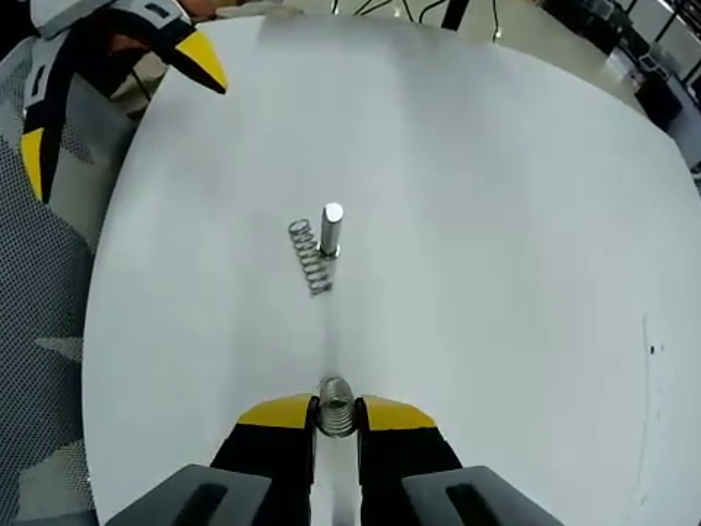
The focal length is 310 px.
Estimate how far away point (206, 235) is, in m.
0.222
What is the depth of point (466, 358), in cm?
20.2
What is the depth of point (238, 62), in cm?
29.6
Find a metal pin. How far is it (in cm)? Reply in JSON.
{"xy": [333, 214], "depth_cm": 16.7}
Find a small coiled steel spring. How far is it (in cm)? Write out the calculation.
Location: (313, 265)
Edges: (297, 221), (323, 291)
Span in the image = √((323 - 297)² + (291 - 221)²) = 75 px
Real span ≈ 5.6 cm
Distance from the camera = focal length · real span / span in the image = 310 · 5.6 / 75 = 23.1 cm
